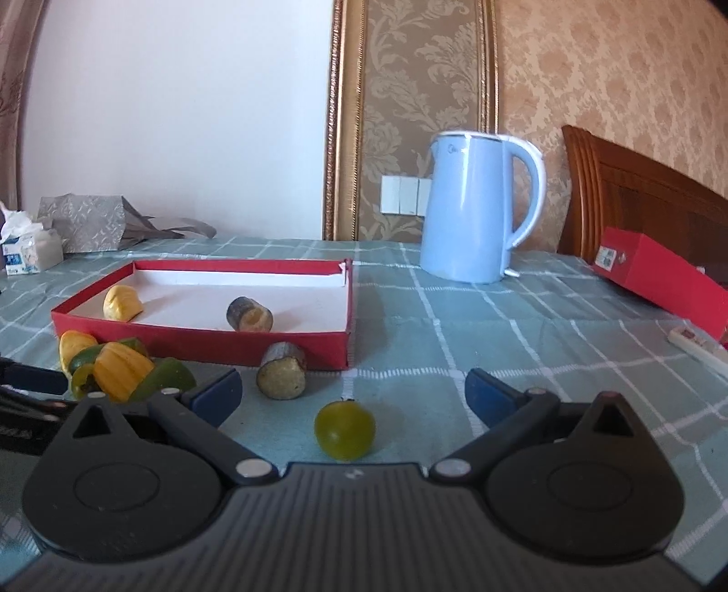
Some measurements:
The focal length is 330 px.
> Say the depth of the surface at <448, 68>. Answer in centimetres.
about 68.1 centimetres
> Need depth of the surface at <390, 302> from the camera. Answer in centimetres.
about 41.9 centimetres
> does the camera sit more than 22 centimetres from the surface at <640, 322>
yes
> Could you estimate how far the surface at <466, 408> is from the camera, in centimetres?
about 22.9 centimetres
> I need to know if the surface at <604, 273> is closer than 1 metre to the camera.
yes
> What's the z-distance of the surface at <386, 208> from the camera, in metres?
about 0.791 metres
